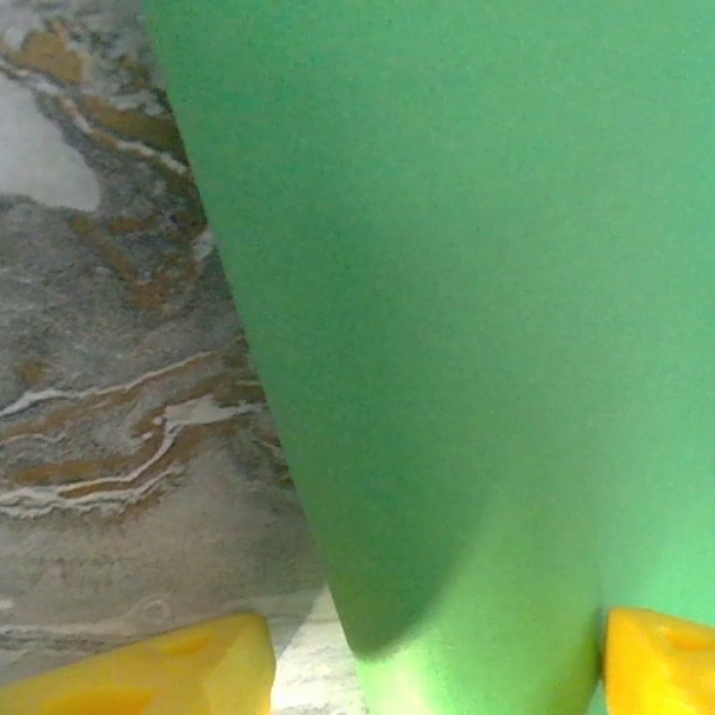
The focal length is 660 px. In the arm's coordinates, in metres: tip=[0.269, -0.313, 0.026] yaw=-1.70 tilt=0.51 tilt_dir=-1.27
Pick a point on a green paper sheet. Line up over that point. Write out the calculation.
Green paper sheet: pixel (489, 212)
Spot straight below the gripper: (419, 634)
Gap right in the image ≈ 0.010 m
Gap up in the image ≈ 0.060 m
Image right, in the arm's axes = (cos(yaw), sin(yaw)) = (cos(-1.70), sin(-1.70)) = (-0.129, -0.992)
Image up, in the arm's axes = (-sin(yaw), cos(yaw)) = (0.992, -0.129)
Move = gap right * image right + gap up * image up = 0.010 * (-0.129, -0.992) + 0.060 * (0.992, -0.129) = (0.058, -0.018) m
Target = tip + move = (0.269, -0.313) + (0.058, -0.018) = (0.327, -0.331) m
Distance to move = sqrt(0.058^2 + (-0.018)^2) = 0.061 m
Lined up before moving (within 0.02 m)? 0.061 >= 0.02, so no
